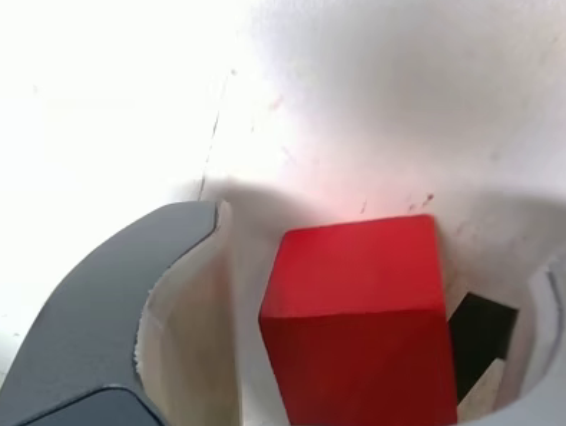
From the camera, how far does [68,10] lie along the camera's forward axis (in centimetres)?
13.9

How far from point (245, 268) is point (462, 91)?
76 mm

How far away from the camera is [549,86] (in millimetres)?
131

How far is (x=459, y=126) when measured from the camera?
0.139 metres

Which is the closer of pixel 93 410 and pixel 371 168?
pixel 93 410

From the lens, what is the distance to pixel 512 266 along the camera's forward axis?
6.04 inches

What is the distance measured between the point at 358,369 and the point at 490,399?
0.074 metres

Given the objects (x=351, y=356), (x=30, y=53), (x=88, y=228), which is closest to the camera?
(x=351, y=356)

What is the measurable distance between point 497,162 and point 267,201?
5.8 centimetres

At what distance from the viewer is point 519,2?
0.409 ft

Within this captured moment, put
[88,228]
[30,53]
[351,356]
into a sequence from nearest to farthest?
[351,356] < [30,53] < [88,228]

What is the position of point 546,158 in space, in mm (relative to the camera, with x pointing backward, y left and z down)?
(-139, -61, -12)

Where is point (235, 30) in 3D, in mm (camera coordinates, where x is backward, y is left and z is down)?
(-135, 11, -43)

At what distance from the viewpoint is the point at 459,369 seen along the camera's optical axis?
0.565 feet

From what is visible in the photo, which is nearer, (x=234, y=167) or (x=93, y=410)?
(x=93, y=410)

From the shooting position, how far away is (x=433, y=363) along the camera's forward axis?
12.1 centimetres

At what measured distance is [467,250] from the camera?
0.153 m

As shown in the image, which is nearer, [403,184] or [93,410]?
[93,410]

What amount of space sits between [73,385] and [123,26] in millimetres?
97

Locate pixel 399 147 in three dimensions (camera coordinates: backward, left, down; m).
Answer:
(-0.143, -0.028, -0.016)

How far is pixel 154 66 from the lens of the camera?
142 mm

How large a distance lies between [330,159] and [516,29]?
4.9 cm

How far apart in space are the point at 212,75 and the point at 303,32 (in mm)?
24
